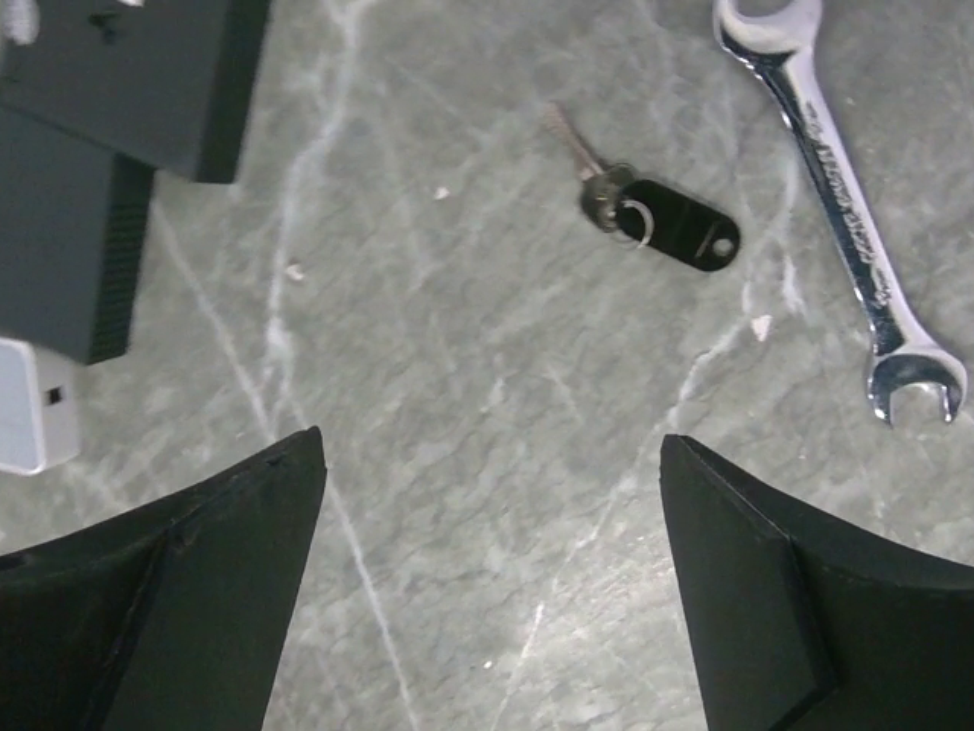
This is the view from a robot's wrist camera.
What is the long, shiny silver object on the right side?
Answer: It is a metal wrench with an open jaw at its lower end.
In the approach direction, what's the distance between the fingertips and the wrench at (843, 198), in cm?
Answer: The wrench at (843, 198) is 10.7cm ahead.
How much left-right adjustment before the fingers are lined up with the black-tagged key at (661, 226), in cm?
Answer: Best guess: 5.8cm right.
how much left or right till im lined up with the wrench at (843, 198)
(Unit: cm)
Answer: My estimate is 11.7cm right.
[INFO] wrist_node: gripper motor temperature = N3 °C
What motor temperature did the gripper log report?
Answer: N3 °C
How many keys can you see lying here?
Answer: There is one key.
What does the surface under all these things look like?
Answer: It is a grey, marble-look surface with pale veins running across it.
